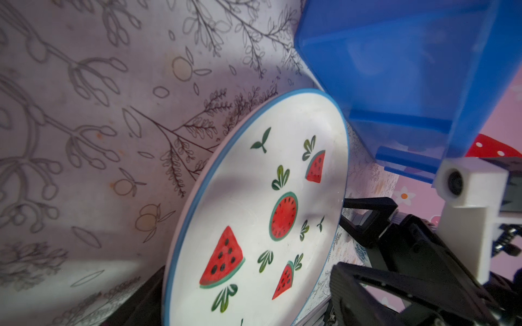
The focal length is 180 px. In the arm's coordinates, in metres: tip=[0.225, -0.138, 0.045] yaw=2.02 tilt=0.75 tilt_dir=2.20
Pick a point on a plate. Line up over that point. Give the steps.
Plate: at (254, 234)
Where the gripper would land: (223, 248)
Gap right in the picture ~ 0.028 m
Gap up in the picture ~ -0.007 m (measured in the arm's xy plane; from this camera angle, the point appears above the landing spot)
Picture right, in the arm's axes = (cos(yaw), sin(yaw)) = (cos(2.02), sin(2.02)) = (-0.434, 0.901)
Picture up, in the arm's axes = (-sin(yaw), cos(yaw)) = (-0.901, -0.434)
Move = gap right * picture right + gap up * picture up = 0.028 * (-0.434, 0.901) + (-0.007) * (-0.901, -0.434) = (-0.006, 0.028) m
New position = tip + move = (0.225, -0.138) + (-0.006, 0.028) = (0.219, -0.110) m
Distance to move = sqrt((-0.006)**2 + 0.028**2) = 0.029 m
Lined up to begin with (within 0.02 m)? 0.029 >= 0.02, so no
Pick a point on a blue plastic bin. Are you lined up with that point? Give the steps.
Blue plastic bin: at (416, 65)
Where the gripper would land: (223, 248)
Gap right in the picture ~ 0.080 m
Gap up in the picture ~ 0.096 m
Picture right, in the arm's axes = (cos(yaw), sin(yaw)) = (cos(2.02), sin(2.02)) = (-0.434, 0.901)
Picture up, in the arm's axes = (-sin(yaw), cos(yaw)) = (-0.901, -0.434)
Move = gap right * picture right + gap up * picture up = 0.080 * (-0.434, 0.901) + 0.096 * (-0.901, -0.434) = (-0.121, 0.030) m
New position = tip + move = (0.225, -0.138) + (-0.121, 0.030) = (0.104, -0.108) m
Distance to move = sqrt((-0.121)**2 + 0.030**2) = 0.125 m
Lined up (within 0.02 m)? 0.125 >= 0.02, so no
